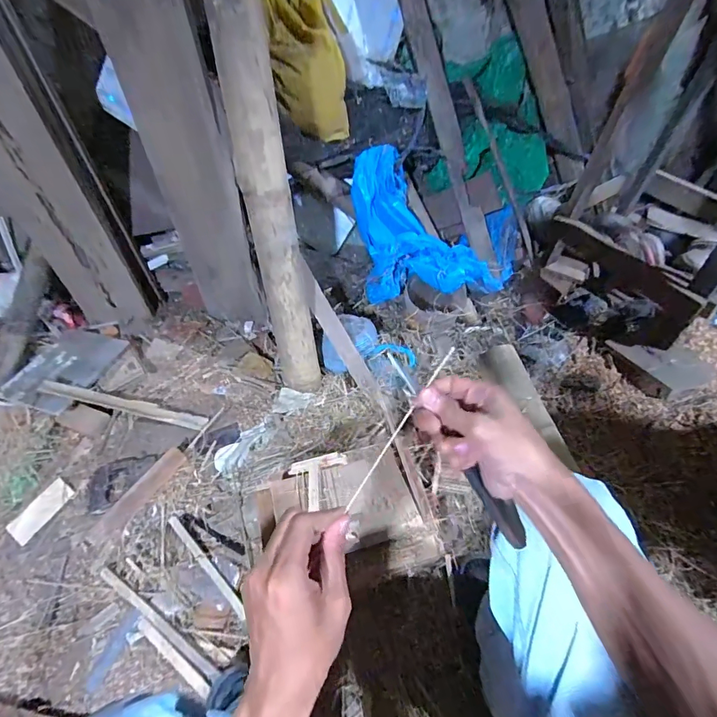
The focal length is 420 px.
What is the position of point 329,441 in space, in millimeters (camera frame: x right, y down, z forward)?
(-57, 166, 835)

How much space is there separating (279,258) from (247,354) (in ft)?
1.122

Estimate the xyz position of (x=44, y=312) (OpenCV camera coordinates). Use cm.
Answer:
(-81.4, -11.8, 110.2)

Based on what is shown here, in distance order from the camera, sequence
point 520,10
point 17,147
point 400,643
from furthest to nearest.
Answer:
1. point 520,10
2. point 17,147
3. point 400,643

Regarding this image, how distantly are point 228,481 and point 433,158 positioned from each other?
2.789 feet

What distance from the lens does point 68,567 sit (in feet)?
2.509

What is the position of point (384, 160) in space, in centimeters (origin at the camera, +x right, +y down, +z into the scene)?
(5.6, -42.1, 91.5)

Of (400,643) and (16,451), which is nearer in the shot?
(400,643)

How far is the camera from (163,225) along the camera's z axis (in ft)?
3.597

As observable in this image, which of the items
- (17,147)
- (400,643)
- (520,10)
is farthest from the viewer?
(520,10)

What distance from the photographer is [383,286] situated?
986 mm

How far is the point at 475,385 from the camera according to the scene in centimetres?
37.2

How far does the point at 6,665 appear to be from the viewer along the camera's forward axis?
2.232 feet

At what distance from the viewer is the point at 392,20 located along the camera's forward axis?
94.8 cm

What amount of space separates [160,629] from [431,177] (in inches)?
42.63

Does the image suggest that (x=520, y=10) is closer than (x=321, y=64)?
No

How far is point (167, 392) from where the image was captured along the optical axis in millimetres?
994

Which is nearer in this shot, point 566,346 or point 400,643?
point 400,643

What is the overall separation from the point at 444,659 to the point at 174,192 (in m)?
1.027

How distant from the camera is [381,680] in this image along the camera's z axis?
0.645m

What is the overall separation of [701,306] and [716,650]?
73.9 cm

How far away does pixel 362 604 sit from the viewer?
69.2 centimetres

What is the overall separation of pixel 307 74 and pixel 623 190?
0.870 m
